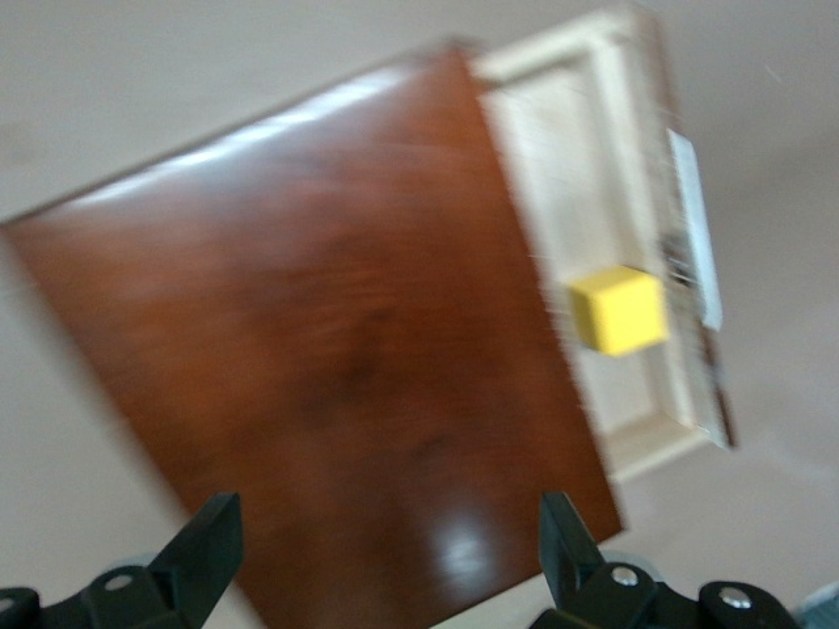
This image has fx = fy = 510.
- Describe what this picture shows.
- A robot gripper is above a shiny brown wooden cabinet with its drawer pulled out and a yellow block inside the drawer.
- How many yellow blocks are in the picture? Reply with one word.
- One
- Quick sanity check: is the wooden box near (316,355) closer than 10 inches to the end effector tips?
- Yes.
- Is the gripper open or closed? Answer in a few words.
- It is open.
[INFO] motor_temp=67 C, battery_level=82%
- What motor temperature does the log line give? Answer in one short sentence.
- The motor temperature is 67 C.
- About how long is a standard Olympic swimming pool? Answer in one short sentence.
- An Olympic swimming pool is 50 metres long.
